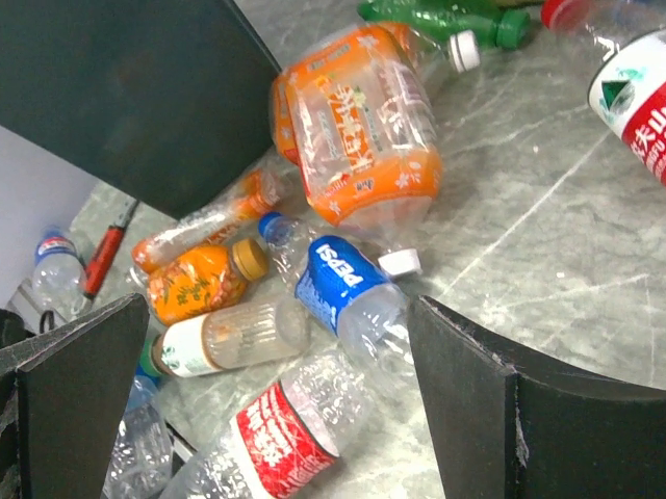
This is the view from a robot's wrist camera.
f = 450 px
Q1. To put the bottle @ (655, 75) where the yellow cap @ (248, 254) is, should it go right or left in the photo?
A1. Left

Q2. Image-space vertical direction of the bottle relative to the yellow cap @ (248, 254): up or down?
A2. Up

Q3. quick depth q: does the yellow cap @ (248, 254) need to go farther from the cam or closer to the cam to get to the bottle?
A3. Closer

